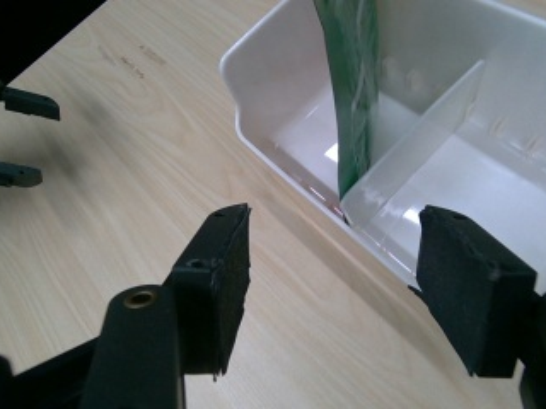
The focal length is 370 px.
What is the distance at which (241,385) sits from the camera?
0.248 metres

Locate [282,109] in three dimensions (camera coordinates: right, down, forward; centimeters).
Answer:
(0.8, -7.6, 30.0)

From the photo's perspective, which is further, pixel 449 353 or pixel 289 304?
pixel 289 304

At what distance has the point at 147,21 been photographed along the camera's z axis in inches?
17.44

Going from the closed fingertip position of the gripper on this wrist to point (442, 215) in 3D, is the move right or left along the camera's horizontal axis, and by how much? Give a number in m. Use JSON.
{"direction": "right", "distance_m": 0.026}

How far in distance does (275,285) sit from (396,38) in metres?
0.203

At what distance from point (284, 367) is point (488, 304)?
0.655ft

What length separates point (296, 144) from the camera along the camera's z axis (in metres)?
0.308

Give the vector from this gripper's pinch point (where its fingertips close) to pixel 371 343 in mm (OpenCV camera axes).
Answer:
(46, 82, 121)

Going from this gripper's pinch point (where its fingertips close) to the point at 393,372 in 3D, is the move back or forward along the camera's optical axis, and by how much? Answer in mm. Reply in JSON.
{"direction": "forward", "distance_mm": 111}

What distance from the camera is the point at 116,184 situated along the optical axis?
35.5 centimetres

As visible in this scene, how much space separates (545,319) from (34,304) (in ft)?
1.220

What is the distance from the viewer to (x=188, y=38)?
1.342 feet

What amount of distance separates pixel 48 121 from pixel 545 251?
479 millimetres

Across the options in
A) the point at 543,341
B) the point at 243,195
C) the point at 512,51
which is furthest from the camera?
the point at 243,195

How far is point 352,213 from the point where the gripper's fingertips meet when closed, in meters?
0.123

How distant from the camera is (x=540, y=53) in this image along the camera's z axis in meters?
0.192

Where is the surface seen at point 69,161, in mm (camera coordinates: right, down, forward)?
(-205, -44, 388)

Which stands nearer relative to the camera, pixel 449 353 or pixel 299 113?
pixel 449 353

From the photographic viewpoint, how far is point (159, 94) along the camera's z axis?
0.387m

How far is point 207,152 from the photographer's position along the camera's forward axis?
1.105ft

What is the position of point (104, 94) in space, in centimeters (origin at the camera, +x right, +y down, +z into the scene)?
(-18.1, -11.9, 41.3)

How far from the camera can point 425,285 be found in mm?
99

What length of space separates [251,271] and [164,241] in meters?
0.084

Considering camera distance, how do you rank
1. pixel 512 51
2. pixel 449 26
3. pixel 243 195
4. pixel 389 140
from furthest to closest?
pixel 243 195 → pixel 389 140 → pixel 449 26 → pixel 512 51

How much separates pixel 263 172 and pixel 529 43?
19.9cm

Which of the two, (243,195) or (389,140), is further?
(243,195)
